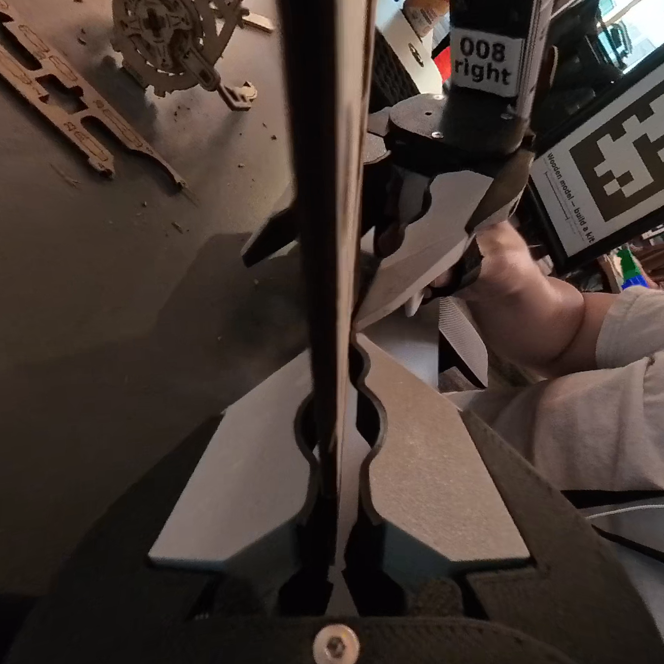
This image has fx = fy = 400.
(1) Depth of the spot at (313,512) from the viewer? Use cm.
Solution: Approx. 7.0 cm
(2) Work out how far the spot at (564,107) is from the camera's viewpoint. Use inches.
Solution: Approx. 49.2 in
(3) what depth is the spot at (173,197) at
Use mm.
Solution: Approx. 183 mm
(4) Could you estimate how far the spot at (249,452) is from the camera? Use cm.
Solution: Approx. 8.3 cm
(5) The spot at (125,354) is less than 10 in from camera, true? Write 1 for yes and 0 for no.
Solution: 1
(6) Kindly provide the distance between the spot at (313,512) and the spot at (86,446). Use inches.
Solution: Approx. 3.3 in
